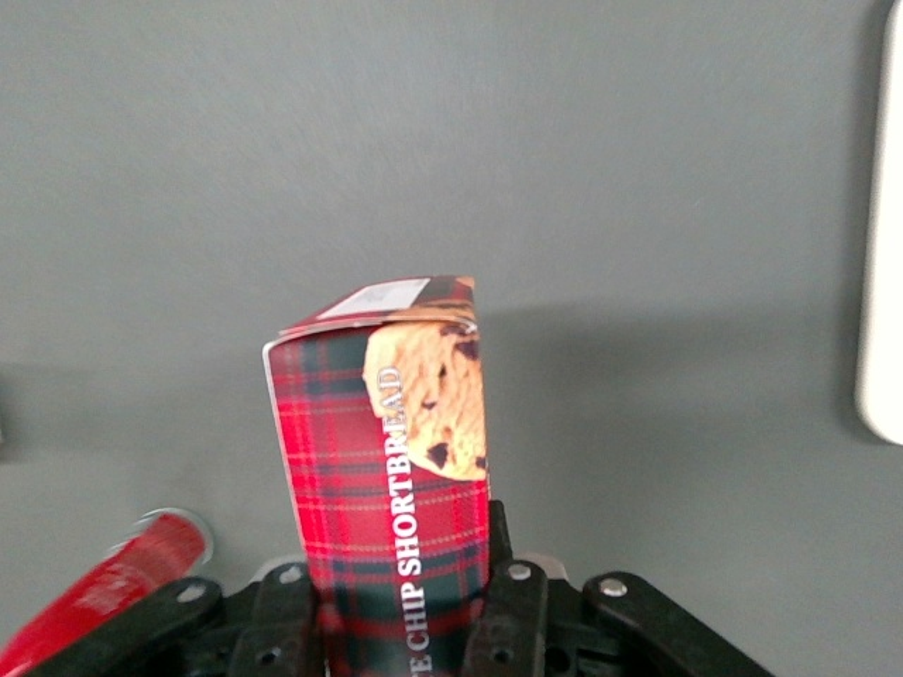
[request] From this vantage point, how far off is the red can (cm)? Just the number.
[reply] 33.3
